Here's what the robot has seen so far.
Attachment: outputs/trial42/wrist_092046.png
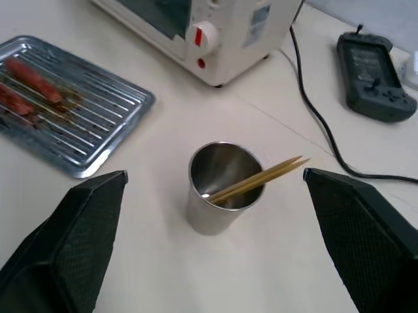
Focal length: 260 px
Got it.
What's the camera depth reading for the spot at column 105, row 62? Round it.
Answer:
approximately 41 cm
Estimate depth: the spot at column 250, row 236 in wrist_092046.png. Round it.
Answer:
approximately 27 cm
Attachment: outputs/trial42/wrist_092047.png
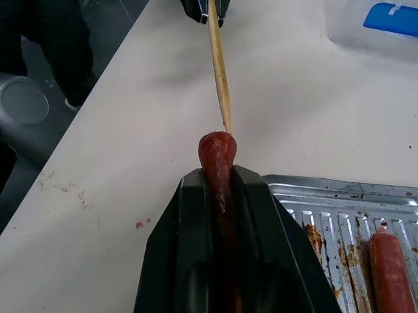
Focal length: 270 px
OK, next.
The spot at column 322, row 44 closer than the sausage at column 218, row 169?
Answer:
no
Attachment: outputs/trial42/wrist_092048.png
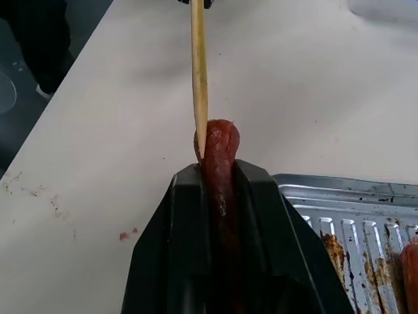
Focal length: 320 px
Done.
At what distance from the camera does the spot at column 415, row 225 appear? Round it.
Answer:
approximately 18 cm
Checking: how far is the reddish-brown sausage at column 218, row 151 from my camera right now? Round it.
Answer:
approximately 9 cm
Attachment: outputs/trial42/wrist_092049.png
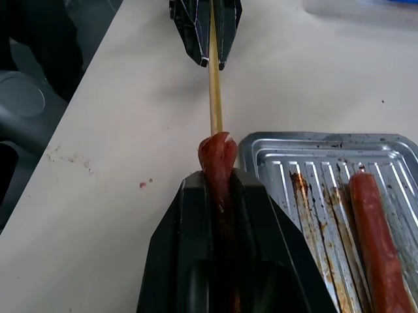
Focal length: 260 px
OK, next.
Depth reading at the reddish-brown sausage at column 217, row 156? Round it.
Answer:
approximately 9 cm
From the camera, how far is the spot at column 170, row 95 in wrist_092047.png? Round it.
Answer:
approximately 21 cm
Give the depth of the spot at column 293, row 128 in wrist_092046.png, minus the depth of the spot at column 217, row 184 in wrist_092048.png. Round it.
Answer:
30 cm
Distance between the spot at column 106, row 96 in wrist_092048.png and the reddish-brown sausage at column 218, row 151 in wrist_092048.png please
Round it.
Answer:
approximately 13 cm
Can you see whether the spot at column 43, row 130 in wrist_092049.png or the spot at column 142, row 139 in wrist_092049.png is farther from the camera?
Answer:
the spot at column 43, row 130 in wrist_092049.png
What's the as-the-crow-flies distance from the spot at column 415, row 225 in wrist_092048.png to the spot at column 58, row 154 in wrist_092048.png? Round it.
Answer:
approximately 20 cm
